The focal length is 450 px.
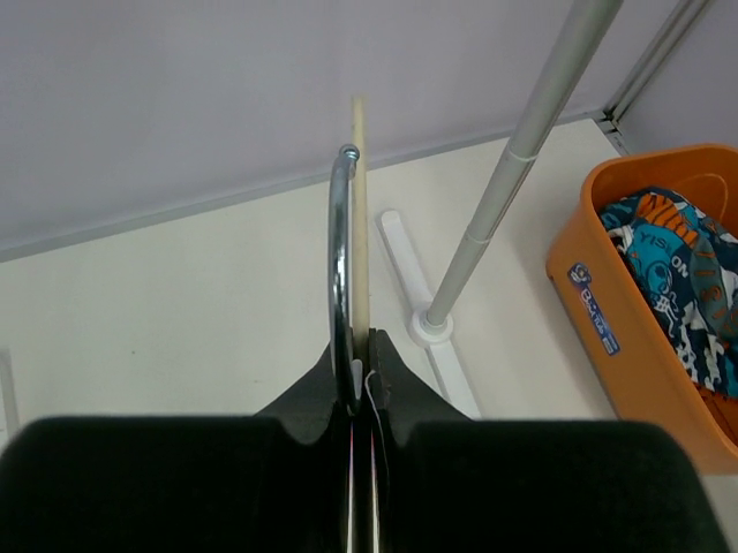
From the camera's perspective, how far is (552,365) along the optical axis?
0.61 m

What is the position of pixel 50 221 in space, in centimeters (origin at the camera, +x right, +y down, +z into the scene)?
(-44.6, -8.2, 61.9)

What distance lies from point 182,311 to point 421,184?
409 mm

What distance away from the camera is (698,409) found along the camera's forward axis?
0.42m

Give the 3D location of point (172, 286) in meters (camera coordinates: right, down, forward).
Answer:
(-0.273, 0.008, 0.616)

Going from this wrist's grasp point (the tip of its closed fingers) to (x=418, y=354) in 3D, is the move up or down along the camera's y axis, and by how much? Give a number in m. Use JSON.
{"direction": "down", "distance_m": 0.078}

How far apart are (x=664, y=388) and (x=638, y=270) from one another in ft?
0.43

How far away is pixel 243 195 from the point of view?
0.70 m

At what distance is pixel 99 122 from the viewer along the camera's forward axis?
0.51 meters

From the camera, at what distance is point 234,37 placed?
0.48 meters

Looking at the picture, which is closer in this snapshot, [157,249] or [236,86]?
[236,86]

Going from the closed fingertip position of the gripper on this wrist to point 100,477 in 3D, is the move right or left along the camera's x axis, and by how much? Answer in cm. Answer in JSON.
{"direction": "left", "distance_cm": 1.7}

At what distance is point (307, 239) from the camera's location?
667mm

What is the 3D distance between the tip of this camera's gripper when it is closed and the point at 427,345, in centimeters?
45.0

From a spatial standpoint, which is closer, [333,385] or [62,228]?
[333,385]

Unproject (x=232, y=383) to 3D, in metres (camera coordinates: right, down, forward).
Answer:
(-0.174, 0.129, 0.565)

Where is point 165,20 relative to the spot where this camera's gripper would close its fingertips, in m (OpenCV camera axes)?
(-0.202, -0.278, 0.292)

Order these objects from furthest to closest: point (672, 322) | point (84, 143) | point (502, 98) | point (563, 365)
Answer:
point (502, 98), point (563, 365), point (84, 143), point (672, 322)

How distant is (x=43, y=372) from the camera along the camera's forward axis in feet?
1.81

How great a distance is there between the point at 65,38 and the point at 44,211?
0.879 feet

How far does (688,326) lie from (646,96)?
53.0 cm

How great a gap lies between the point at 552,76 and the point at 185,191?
0.57 meters

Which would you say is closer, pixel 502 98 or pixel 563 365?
pixel 563 365

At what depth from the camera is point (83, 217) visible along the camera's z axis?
633mm

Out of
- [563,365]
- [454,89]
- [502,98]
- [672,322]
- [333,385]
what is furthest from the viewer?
[502,98]

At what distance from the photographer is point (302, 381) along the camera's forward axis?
0.312ft

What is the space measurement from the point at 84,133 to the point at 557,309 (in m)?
0.65
